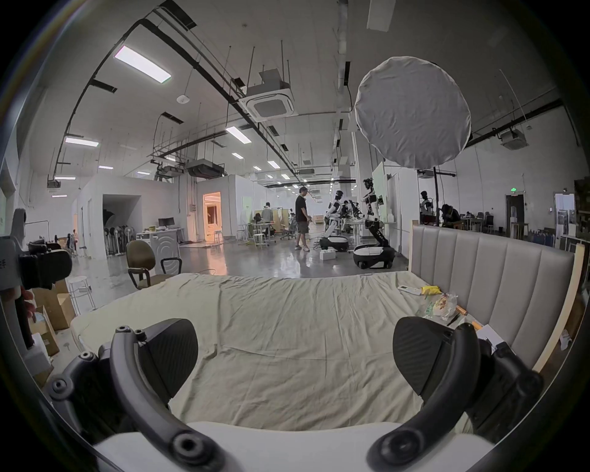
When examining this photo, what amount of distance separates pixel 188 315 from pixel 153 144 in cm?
871.8

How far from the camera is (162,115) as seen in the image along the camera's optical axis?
434.0 cm

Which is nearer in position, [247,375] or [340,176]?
[247,375]

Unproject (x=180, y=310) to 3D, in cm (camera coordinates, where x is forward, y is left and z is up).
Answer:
(73.8, 60.2, -39.0)

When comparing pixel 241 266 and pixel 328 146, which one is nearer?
pixel 241 266

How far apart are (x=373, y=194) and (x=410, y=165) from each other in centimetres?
164.1

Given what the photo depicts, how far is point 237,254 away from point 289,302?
4.33 meters

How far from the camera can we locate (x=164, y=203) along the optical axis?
6455 millimetres

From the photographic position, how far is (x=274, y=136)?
7.64 metres

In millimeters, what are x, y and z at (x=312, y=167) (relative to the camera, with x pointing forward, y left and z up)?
(8093, -824, 3338)

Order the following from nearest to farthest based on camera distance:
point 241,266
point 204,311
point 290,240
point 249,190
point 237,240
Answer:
point 204,311
point 241,266
point 290,240
point 237,240
point 249,190

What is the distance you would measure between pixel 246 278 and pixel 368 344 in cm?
99.7

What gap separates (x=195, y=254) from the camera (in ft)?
16.43

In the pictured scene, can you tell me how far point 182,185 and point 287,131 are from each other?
18.542 ft

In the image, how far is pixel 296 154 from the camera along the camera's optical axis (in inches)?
324.87

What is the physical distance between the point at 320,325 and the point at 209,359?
44.4 cm

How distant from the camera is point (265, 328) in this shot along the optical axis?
64.0cm

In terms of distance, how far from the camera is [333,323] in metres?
0.66

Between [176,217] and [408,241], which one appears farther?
[176,217]

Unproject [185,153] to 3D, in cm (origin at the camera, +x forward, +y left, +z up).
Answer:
(665.8, 523.5, 393.1)

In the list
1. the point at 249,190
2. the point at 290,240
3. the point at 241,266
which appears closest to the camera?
the point at 241,266

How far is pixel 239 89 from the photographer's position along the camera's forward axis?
403.5cm

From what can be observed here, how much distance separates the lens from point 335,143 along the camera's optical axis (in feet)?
23.44
